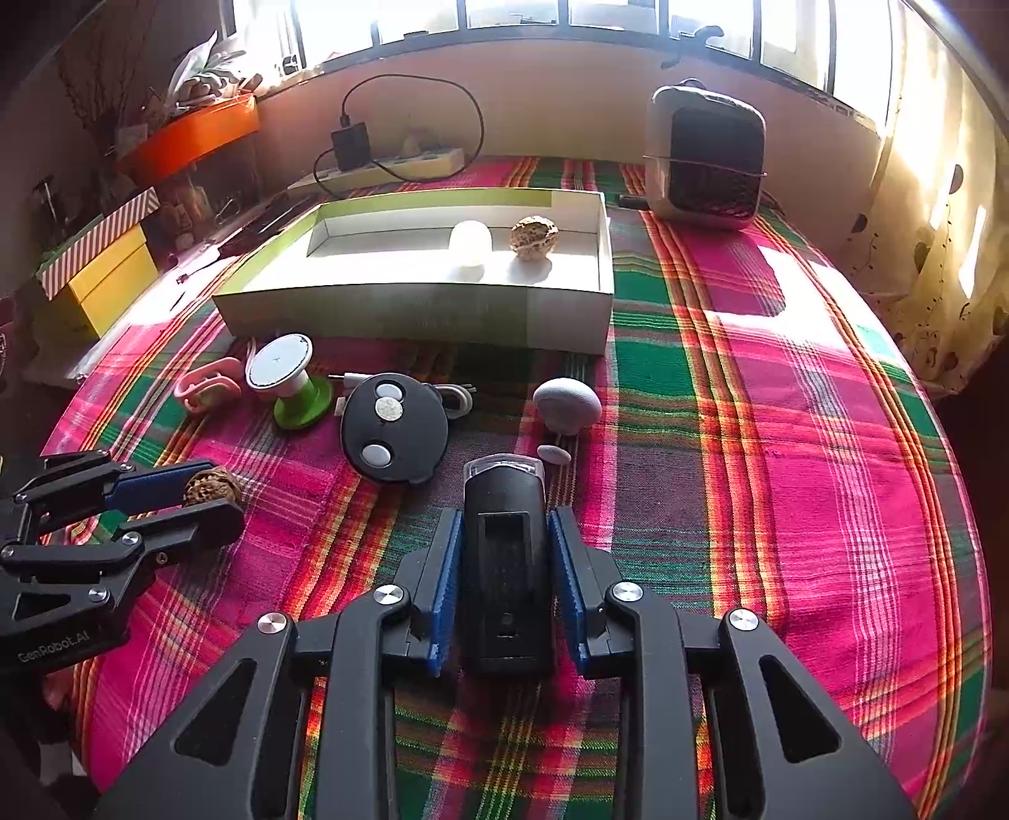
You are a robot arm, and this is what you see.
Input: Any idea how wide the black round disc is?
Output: Just about 4.1 centimetres.
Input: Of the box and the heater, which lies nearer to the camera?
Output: It looks like the box is nearer.
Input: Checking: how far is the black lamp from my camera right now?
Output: Approximately 10.5 centimetres.
